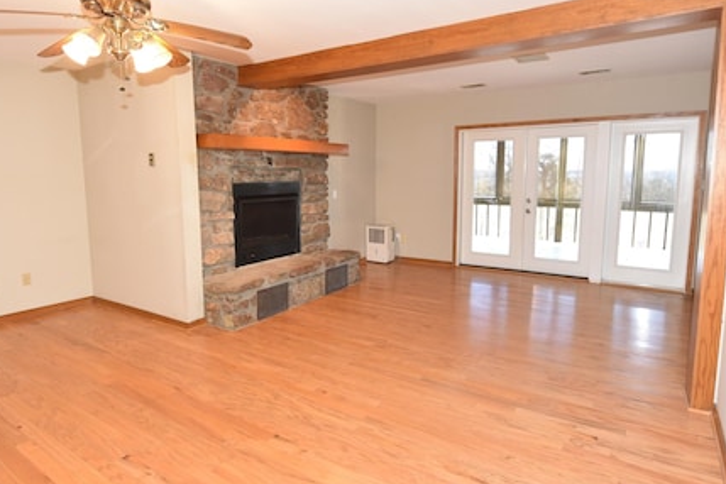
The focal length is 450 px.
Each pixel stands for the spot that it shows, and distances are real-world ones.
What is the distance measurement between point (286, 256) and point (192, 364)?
2.08m

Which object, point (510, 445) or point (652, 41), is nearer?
point (510, 445)

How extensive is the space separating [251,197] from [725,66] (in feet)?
12.3

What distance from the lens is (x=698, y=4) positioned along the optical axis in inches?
91.0

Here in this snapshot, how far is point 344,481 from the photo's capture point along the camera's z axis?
201 centimetres

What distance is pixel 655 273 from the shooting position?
513 cm

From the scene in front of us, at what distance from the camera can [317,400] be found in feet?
8.84

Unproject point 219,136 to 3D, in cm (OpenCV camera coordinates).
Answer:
(-124, -92, 381)

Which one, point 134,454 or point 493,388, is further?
point 493,388

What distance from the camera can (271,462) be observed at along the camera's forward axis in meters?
2.13

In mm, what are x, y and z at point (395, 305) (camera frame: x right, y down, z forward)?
(320, 628, 4519)

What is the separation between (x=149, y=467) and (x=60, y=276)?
3.09m

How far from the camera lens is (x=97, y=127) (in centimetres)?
419

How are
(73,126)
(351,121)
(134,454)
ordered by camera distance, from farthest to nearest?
1. (351,121)
2. (73,126)
3. (134,454)

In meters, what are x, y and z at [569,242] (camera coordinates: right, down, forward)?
(2.55, 0.00, 5.57)

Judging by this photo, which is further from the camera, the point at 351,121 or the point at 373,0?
the point at 351,121

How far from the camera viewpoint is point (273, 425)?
7.98 feet

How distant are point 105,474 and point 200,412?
22.8 inches

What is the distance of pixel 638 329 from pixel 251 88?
4.13 meters

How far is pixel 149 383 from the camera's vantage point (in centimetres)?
289

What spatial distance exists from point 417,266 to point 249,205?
274 cm

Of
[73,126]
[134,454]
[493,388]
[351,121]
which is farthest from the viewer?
[351,121]

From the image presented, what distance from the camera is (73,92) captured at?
428cm
